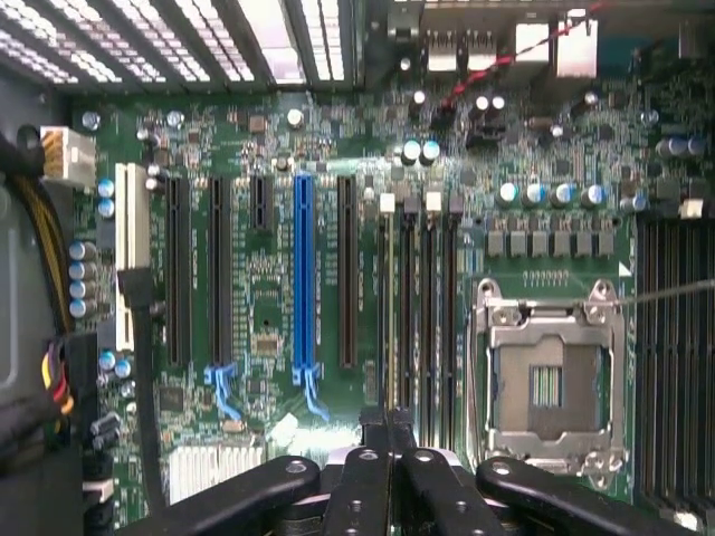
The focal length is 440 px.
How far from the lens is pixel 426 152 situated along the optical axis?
0.207 metres

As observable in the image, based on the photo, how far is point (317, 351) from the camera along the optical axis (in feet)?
0.713

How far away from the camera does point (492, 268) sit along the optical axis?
0.706ft

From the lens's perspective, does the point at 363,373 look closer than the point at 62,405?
No

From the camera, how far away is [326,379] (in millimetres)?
217

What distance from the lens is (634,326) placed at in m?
0.215

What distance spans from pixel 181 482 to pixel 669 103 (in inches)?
11.84

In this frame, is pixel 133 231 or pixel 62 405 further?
pixel 133 231

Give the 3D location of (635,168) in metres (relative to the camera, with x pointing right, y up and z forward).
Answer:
(0.137, 0.052, 0.214)

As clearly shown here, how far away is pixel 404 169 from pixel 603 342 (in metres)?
0.127

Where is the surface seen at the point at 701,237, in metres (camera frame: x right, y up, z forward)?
(0.167, 0.018, 0.211)

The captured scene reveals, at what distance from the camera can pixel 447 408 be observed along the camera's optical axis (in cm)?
21.5

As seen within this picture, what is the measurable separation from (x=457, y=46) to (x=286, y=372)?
174 mm

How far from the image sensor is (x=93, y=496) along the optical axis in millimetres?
210

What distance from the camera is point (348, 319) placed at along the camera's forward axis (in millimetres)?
213

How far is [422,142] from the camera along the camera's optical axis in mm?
215

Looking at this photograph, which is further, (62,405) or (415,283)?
(415,283)

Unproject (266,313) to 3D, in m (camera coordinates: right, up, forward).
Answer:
(-0.044, -0.020, 0.218)

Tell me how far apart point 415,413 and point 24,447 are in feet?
0.552

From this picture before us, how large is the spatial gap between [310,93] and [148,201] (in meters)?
0.096
